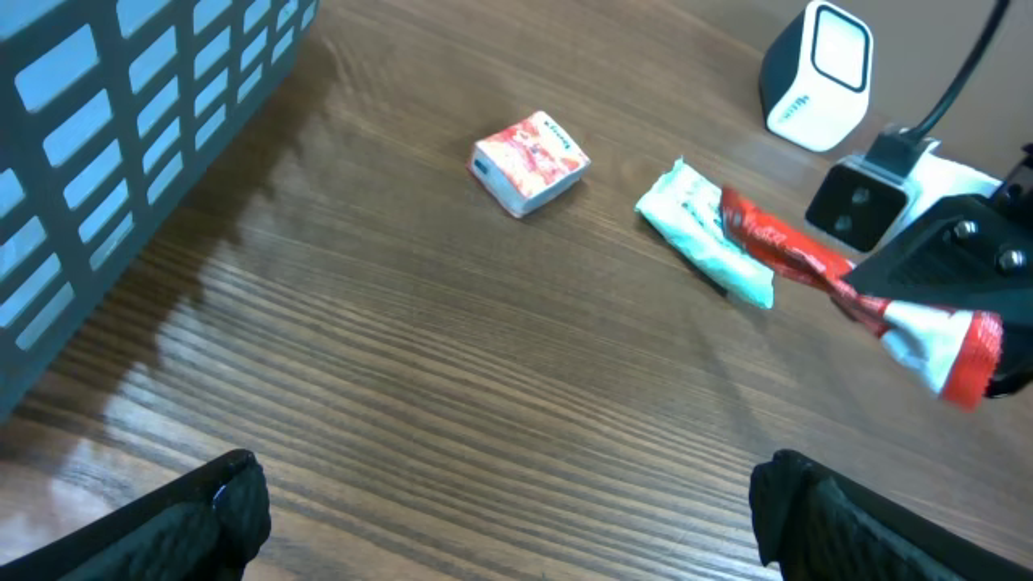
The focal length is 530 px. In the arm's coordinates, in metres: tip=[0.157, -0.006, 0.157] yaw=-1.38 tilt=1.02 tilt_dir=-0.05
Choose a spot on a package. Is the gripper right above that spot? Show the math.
Package: pixel (528, 162)
Where the gripper would land: (375, 544)
Offset right in the image: about 0.065 m
Offset up in the image: about 0.232 m
Image right, in the arm's axes = (cos(yaw), sin(yaw)) = (cos(-1.38), sin(-1.38)) = (0.190, -0.982)
Image up, in the arm's axes = (-sin(yaw), cos(yaw)) = (0.982, 0.190)
Move = offset right * image right + offset up * image up = 0.065 * (0.190, -0.982) + 0.232 * (0.982, 0.190) = (0.240, -0.020) m
Goal = tip + move = (0.157, -0.006) + (0.240, -0.020) = (0.397, -0.026) m
Distance to move = sqrt(0.240^2 + (-0.020)^2) = 0.241 m
Lined up (within 0.02 m)? 0.241 >= 0.02, so no
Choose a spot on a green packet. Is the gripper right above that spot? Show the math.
Green packet: pixel (680, 207)
Where the gripper would land: (375, 544)
Offset right in the image: about 0.185 m
Offset up in the image: about 0.228 m
Image right, in the arm's axes = (cos(yaw), sin(yaw)) = (cos(-1.38), sin(-1.38)) = (0.190, -0.982)
Image up, in the arm's axes = (-sin(yaw), cos(yaw)) = (0.982, 0.190)
Move = offset right * image right + offset up * image up = 0.185 * (0.190, -0.982) + 0.228 * (0.982, 0.190) = (0.259, -0.138) m
Goal = tip + move = (0.157, -0.006) + (0.259, -0.138) = (0.416, -0.144) m
Distance to move = sqrt(0.259^2 + (-0.138)^2) = 0.293 m
Lined up (within 0.02 m)? 0.293 >= 0.02, so no
